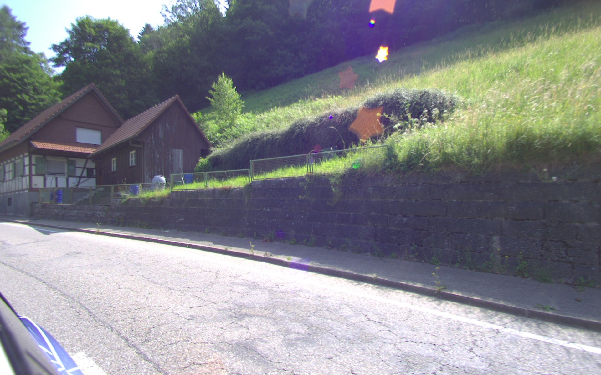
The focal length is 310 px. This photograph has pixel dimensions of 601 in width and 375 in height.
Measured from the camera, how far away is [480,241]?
213 inches

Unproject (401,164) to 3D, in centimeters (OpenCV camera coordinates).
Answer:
(226, -45, 664)

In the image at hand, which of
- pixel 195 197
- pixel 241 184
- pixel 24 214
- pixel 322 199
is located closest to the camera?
pixel 322 199

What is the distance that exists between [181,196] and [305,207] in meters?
5.60

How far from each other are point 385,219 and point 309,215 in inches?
80.8

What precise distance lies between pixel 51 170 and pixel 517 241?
24430 millimetres

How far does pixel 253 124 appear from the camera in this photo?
21649mm

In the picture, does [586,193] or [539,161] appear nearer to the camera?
[586,193]

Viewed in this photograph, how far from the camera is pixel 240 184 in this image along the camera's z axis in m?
10.2

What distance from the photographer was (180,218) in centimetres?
1130

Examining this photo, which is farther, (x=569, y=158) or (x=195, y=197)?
(x=195, y=197)

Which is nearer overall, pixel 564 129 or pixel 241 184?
pixel 564 129

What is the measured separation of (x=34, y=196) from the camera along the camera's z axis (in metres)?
19.1

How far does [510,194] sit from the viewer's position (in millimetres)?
5221

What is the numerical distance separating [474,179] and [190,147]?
1502 centimetres

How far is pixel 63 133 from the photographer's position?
20.6 metres

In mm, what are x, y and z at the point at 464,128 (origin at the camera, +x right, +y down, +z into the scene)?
(3255, -1082, 6031)

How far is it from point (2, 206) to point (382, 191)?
26642 millimetres

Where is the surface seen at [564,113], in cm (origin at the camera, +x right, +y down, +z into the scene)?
(441, -116, 512)

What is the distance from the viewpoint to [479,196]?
5.55 metres

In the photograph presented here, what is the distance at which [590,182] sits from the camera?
459cm

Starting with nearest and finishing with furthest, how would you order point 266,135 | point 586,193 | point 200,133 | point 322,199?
1. point 586,193
2. point 322,199
3. point 266,135
4. point 200,133

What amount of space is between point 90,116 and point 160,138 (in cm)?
967
